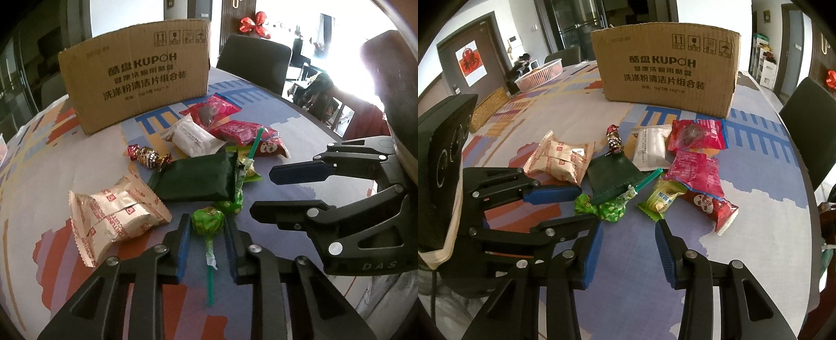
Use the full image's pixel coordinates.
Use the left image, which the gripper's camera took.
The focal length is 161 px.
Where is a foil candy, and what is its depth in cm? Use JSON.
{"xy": [147, 156], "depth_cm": 15.5}
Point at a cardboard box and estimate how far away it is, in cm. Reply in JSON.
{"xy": [136, 78], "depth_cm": 18.2}
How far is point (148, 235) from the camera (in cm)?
12.2
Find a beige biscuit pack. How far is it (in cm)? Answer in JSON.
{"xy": [118, 214], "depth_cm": 10.0}
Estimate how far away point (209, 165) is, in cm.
13.5
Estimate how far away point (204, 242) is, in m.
0.120
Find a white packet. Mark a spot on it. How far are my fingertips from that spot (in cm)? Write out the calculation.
Where the fingertips would meet: pixel (206, 219), depth ~ 13.1 cm
White packet: pixel (193, 136), depth ~ 16.1 cm
Ahead = object depth - fingertip depth = 16.1 - 13.1 = 3.0 cm
Right of the fingertips ~ -1.4 cm
Down from the fingertips ~ -7.7 cm
Straight-line distance = sqrt(ahead**2 + right**2 + down**2) = sqrt(3.0**2 + (-1.4)**2 + (-7.7)**2) = 8.4 cm
